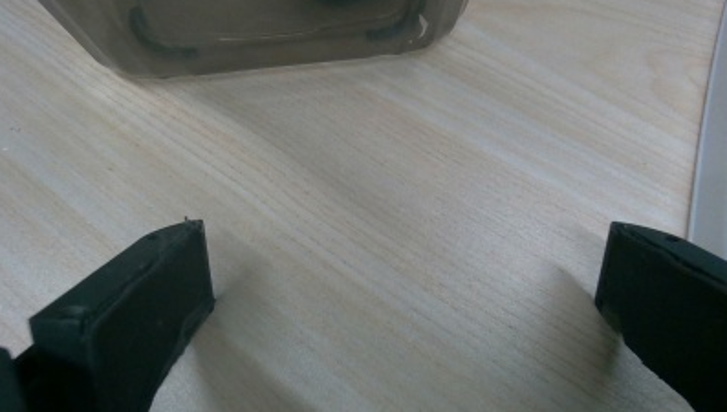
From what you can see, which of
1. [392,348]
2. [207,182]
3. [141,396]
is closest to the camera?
[141,396]

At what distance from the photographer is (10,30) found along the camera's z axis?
14.3cm

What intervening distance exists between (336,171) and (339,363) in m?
0.05

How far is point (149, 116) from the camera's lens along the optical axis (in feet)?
0.41

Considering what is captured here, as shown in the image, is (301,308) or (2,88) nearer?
(301,308)

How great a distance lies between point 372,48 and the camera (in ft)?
0.44

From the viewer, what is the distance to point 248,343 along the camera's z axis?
94mm

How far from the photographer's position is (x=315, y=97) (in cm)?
12.7

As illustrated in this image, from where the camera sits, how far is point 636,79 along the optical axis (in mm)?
130

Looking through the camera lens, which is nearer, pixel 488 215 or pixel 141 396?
pixel 141 396

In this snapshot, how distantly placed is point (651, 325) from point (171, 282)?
86 mm

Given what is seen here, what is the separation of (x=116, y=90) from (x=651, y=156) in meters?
0.17

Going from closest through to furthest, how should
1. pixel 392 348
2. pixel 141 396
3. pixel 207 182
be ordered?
pixel 141 396
pixel 392 348
pixel 207 182

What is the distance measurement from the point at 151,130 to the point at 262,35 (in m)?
0.05

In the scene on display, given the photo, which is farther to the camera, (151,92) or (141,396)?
(151,92)

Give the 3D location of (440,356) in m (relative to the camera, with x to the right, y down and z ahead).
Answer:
(0.018, 0.035, 0.092)

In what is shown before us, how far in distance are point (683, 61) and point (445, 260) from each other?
11.3cm

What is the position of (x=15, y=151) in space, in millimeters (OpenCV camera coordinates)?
(-104, -16, 119)

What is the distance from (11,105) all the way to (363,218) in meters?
0.12

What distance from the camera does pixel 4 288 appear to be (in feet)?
0.33

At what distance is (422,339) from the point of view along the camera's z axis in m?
0.09

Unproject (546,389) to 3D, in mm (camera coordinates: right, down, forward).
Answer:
(41, 41, 89)

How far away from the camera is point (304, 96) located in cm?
12.8
